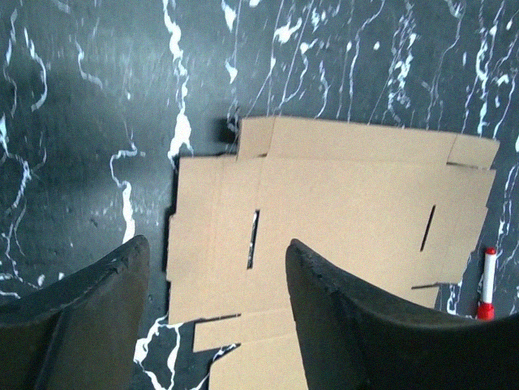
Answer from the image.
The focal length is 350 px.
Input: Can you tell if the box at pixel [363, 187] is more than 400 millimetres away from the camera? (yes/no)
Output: no
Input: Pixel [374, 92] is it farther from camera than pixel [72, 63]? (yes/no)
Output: yes
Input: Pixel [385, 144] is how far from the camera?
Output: 308 millimetres
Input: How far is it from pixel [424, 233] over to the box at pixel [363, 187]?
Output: 106 millimetres
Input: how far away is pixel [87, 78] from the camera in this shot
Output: 191 millimetres
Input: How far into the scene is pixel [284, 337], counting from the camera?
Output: 318 millimetres
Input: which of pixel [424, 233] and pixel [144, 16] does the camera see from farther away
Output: pixel [424, 233]
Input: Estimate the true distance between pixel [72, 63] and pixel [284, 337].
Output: 273 millimetres
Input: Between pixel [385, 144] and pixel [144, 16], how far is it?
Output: 214 millimetres
